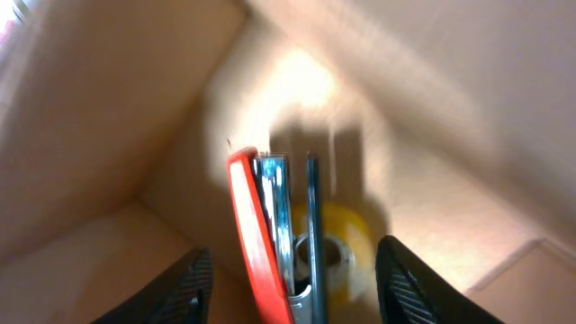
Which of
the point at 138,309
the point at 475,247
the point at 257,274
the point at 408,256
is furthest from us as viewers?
the point at 475,247

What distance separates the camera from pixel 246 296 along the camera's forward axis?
0.577 feet

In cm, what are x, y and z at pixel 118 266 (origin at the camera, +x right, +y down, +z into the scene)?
(-8.0, 5.1, 13.8)

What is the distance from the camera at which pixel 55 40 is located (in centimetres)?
6.6

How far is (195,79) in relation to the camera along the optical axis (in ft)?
0.46

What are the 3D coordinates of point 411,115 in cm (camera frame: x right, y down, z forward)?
(6.1, -2.2, 14.0)

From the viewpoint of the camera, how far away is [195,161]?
0.17 metres

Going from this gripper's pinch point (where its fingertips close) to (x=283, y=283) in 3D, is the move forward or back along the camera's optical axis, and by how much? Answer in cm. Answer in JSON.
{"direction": "forward", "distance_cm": 3.7}

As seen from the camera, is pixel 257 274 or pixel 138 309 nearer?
pixel 138 309

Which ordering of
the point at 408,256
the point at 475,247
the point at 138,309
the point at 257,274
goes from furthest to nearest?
1. the point at 475,247
2. the point at 257,274
3. the point at 408,256
4. the point at 138,309

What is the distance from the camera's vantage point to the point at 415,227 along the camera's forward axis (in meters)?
0.16

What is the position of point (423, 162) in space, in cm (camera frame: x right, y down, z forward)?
(7.0, 0.1, 14.8)

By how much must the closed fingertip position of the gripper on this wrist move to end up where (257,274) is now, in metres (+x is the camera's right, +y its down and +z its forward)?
(-0.012, 0.017, 0.038)

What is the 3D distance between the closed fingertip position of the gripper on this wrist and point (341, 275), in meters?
0.07

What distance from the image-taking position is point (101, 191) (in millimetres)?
134

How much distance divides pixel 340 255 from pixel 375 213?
0.03 m

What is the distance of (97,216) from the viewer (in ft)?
0.49

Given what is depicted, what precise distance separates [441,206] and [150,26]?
15.2 centimetres

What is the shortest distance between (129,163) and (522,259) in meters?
0.20

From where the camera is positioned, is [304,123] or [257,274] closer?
[257,274]

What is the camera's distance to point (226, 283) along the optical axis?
6.85 inches

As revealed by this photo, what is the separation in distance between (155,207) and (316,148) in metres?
0.11

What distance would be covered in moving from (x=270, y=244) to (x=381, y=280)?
0.173 ft

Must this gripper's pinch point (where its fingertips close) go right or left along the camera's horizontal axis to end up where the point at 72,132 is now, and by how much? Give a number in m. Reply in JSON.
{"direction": "left", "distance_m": 0.067}

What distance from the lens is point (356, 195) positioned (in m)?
0.16

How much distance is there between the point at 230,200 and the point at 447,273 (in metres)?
0.13
